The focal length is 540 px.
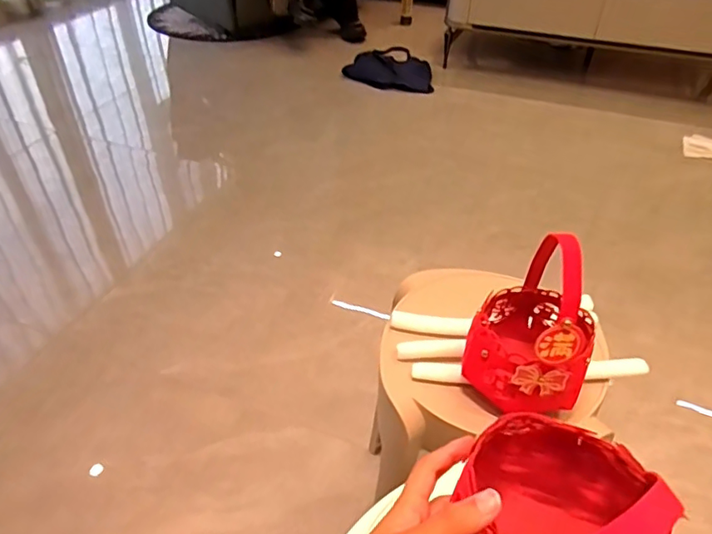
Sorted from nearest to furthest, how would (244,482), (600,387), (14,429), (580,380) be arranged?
(580,380)
(600,387)
(244,482)
(14,429)

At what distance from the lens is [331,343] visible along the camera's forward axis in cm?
121.3

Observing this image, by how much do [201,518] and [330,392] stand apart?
36.1 centimetres

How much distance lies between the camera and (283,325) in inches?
48.56

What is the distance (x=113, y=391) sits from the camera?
1093 mm

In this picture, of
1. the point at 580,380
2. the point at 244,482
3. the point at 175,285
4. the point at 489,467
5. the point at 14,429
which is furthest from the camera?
the point at 175,285

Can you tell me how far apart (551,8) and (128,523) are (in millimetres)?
2242

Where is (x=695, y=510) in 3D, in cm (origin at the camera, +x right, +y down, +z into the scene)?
(60.2, 43.1, 95.4)

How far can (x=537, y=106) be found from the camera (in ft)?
6.83

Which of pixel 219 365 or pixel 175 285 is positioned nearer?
pixel 219 365

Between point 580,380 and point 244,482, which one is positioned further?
point 244,482

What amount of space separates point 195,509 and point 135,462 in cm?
18.6

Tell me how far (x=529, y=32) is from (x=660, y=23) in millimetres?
475

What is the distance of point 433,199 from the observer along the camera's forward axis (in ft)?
5.35

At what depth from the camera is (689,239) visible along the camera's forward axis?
149.1 cm

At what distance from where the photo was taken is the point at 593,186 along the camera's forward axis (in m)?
1.70

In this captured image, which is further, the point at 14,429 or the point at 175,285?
the point at 175,285

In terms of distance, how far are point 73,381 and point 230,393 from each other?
13.49 inches

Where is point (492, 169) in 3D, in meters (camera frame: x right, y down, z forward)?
(0.446, -0.319, 1.756)

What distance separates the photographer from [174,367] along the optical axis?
1131mm

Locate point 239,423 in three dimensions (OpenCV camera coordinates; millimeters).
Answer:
(-234, 314, 1079)

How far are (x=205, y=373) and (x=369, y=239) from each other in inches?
22.09

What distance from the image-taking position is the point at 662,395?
3.554ft
